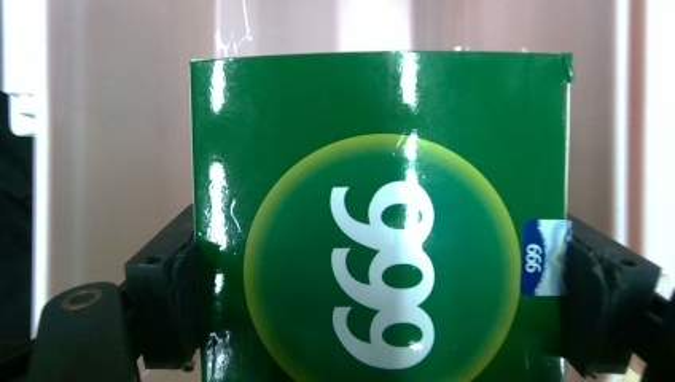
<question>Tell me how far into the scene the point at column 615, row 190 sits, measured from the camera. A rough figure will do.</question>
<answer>22 centimeters</answer>
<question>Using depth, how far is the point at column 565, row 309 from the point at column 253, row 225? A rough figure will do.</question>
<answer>7 centimeters</answer>
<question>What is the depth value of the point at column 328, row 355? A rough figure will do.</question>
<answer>7 centimeters</answer>
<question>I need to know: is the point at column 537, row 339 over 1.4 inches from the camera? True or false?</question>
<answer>true</answer>
